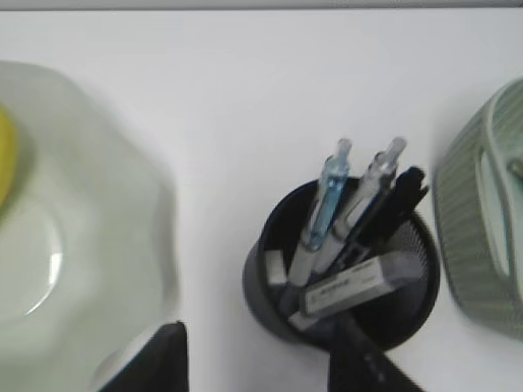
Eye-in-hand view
> Give me the fingertip distance to the basket at pixel (506, 238).
approx 6.8 inches
